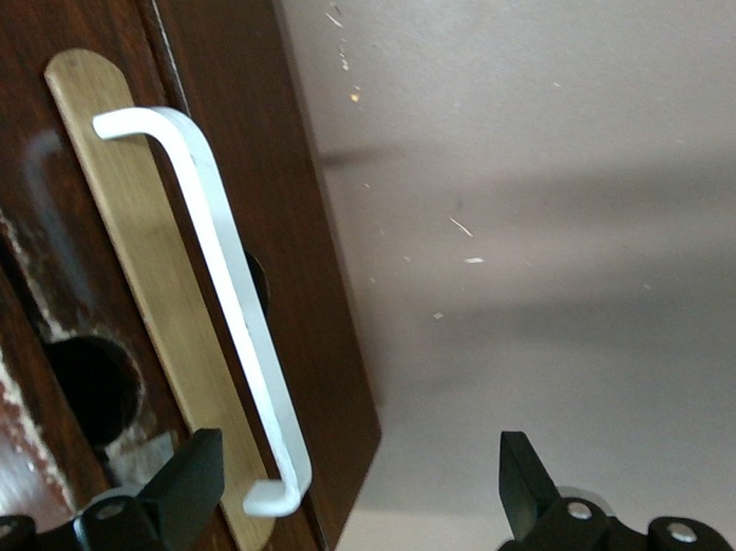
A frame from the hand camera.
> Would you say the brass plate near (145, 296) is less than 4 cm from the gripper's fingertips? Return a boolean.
False
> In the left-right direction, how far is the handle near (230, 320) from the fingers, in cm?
4.6 cm left
